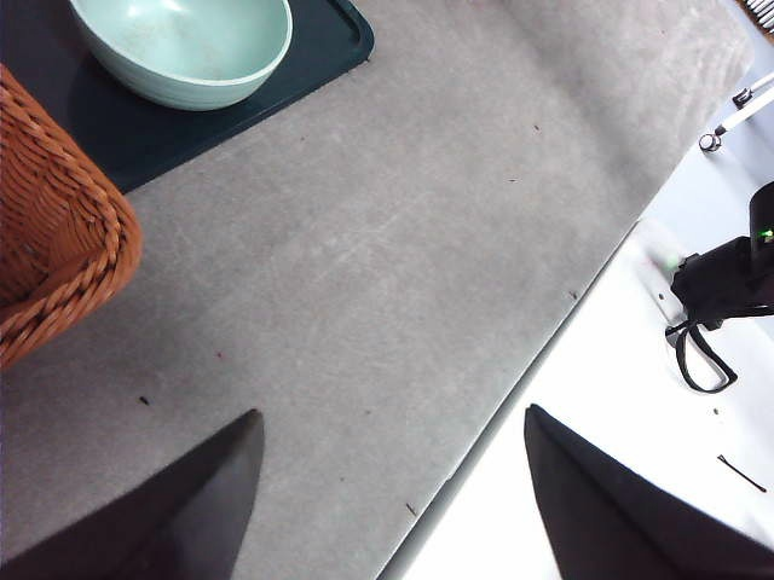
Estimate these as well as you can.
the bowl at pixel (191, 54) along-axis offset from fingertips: 11 inches
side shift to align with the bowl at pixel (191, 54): 5 inches to the left
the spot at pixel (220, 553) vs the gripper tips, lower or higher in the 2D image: lower
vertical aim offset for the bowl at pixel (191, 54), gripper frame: 4 inches up
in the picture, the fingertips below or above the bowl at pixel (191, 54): below
